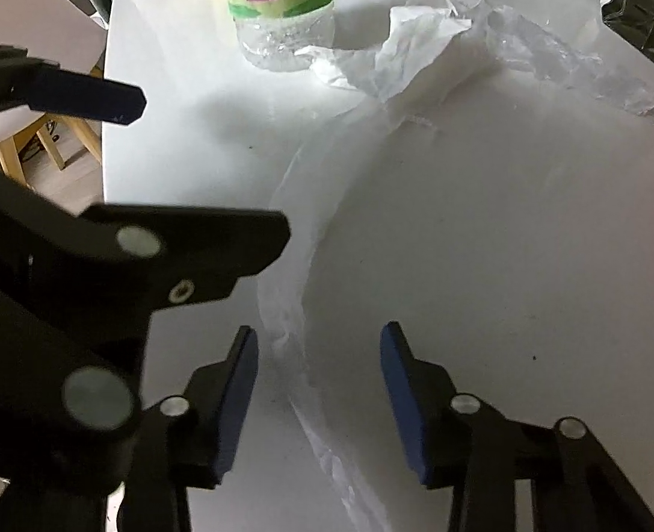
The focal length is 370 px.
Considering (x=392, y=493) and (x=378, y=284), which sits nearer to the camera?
(x=392, y=493)

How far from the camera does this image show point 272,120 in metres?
0.182

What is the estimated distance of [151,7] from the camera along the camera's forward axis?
0.903 feet

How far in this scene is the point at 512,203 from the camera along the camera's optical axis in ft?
0.514

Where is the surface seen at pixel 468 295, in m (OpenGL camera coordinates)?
(0.056, -0.012, -0.138)

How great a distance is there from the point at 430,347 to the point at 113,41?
350 mm

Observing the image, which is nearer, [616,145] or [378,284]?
[378,284]

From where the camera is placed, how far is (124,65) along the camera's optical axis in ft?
0.730

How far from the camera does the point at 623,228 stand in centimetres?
14.9

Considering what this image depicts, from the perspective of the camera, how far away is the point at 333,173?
0.542 ft

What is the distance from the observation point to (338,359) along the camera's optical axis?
12.9 cm

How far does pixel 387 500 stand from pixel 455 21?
223 mm

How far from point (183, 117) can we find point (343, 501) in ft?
0.668

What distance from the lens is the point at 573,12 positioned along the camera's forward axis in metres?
0.266

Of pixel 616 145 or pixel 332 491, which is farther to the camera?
pixel 616 145

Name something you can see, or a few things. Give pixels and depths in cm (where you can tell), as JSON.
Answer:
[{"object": "crumpled white tissue", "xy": [418, 48], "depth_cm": 16.7}, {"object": "white chair", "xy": [9, 30]}, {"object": "white table", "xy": [502, 241], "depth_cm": 14.8}]

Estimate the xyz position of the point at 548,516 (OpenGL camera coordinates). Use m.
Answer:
(0.044, -0.050, -0.050)

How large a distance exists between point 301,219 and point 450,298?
69mm
